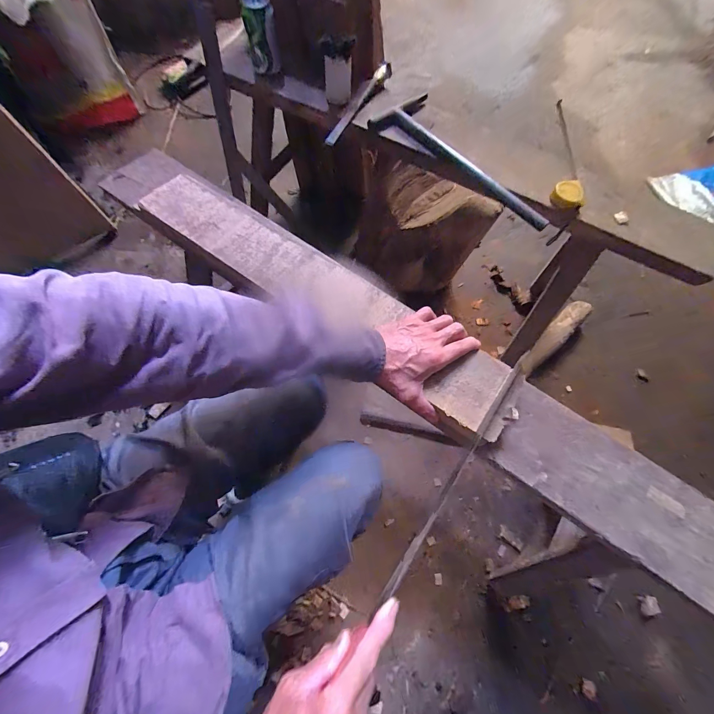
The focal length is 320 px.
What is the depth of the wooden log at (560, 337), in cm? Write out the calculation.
Edge pixels: (585, 302), (523, 375)
Actual span: about 29.9 cm
Apparent span = sqrt((585 - 523)^2 + (375 - 302)^2) = 96 px
Depth = focal length * actual span / apparent span = 320 * 29.9 / 96 = 99.7 cm
